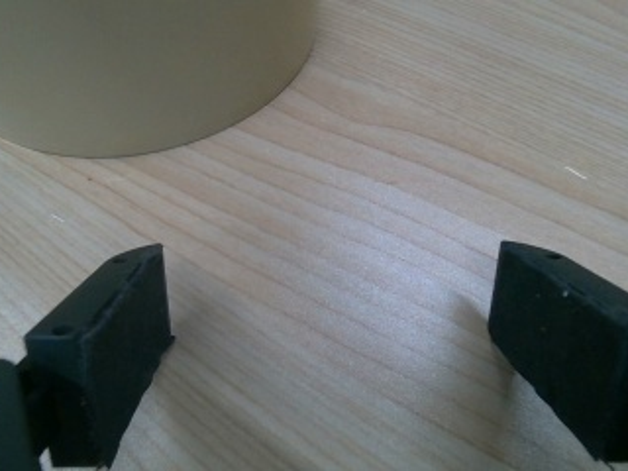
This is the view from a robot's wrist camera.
**Question:** Which lies at a shorter distance from the camera: point (175, 203) or point (18, 32)?
Options: point (175, 203) | point (18, 32)
**Answer:** point (18, 32)

**Question:** Distance between point (128, 269) and point (175, 203) please
Options: 4.9 centimetres | 1.0 centimetres | 2.3 centimetres
**Answer:** 4.9 centimetres

**Question:** Is point (415, 146) at a shallower depth than point (511, 334)?
Options: Yes | No
**Answer:** No

**Question:** Could you check which is nearer to the camera, point (124, 36) or point (389, 89)?
Options: point (389, 89) | point (124, 36)
**Answer:** point (124, 36)

**Question:** What's the distance to point (128, 269) from the camera position?
Options: 7.2 centimetres | 10.8 centimetres | 4.8 centimetres
**Answer:** 7.2 centimetres

